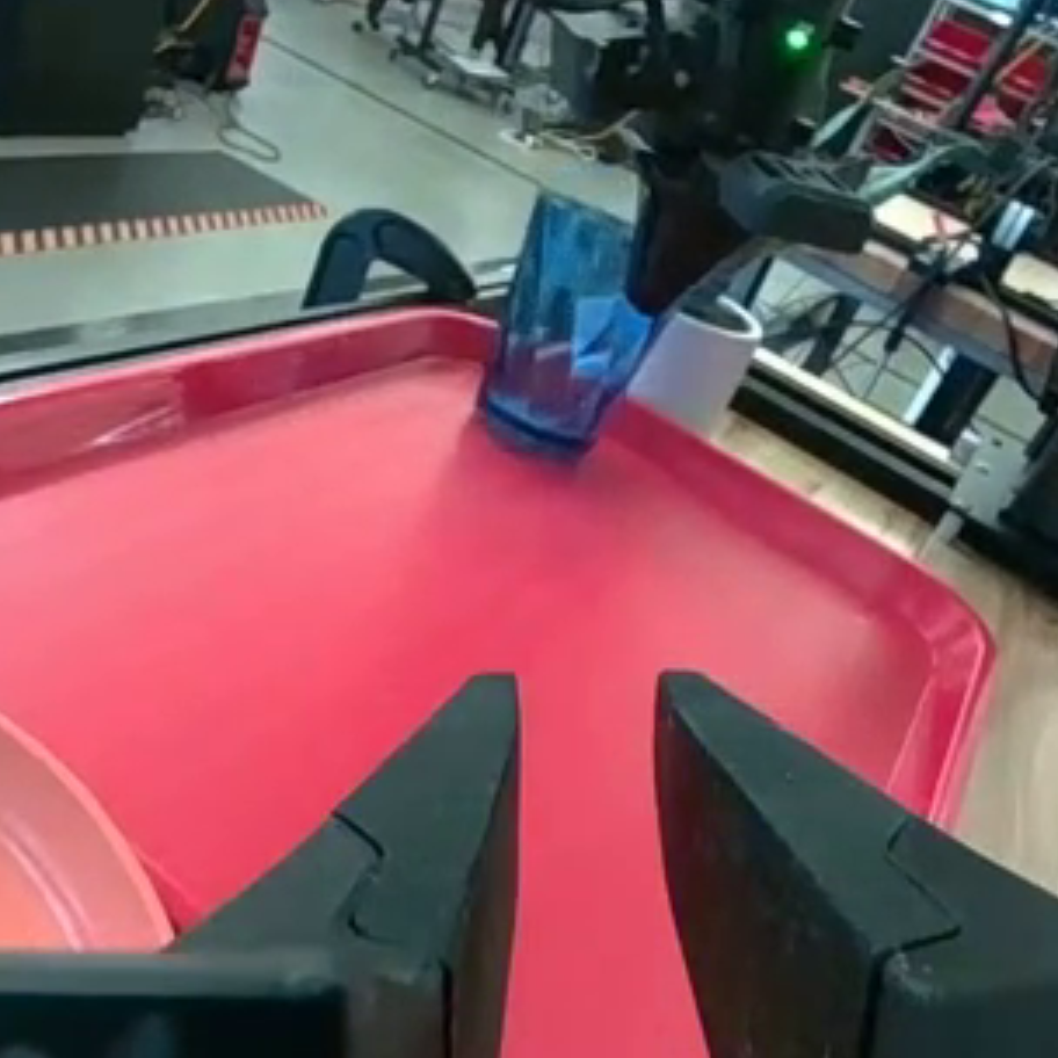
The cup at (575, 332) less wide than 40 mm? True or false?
false

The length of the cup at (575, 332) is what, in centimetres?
12 cm

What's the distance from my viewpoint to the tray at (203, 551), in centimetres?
41 cm

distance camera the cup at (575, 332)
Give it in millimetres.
545 mm

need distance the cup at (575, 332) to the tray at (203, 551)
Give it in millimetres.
226 mm

